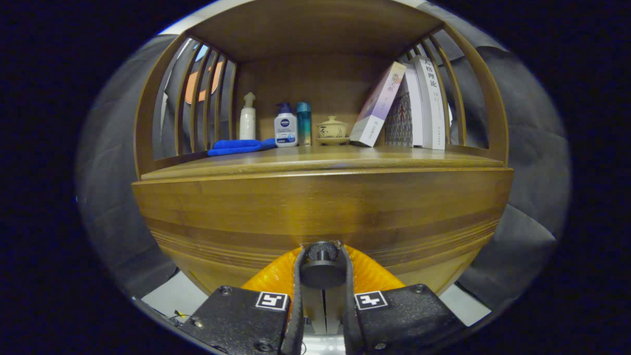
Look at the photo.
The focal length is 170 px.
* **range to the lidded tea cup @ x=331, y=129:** 37.7 cm.
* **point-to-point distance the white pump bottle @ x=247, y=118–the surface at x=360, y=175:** 41.3 cm.
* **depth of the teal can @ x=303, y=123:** 43.3 cm.
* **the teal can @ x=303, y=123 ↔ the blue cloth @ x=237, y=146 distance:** 19.1 cm.
